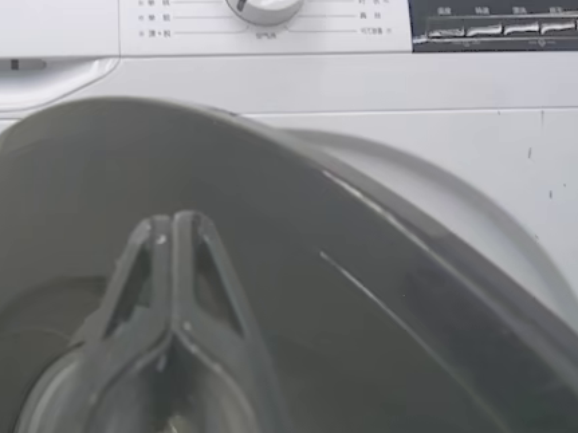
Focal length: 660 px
[INFO] the spot at (x=415, y=43) depth (from camera): 45 centimetres
[INFO] estimated 3D distance, the spot at (x=415, y=43) to the spot at (x=133, y=43): 19 centimetres
[INFO] the spot at (x=42, y=60)/the spot at (x=534, y=231) closer to camera: The spot at (x=42, y=60)
[INFO] 3D dist the spot at (x=42, y=60) to the spot at (x=479, y=169): 30 centimetres
[INFO] the spot at (x=566, y=207)/the spot at (x=133, y=43) closer to camera: The spot at (x=133, y=43)
[INFO] depth of the spot at (x=479, y=169): 46 centimetres
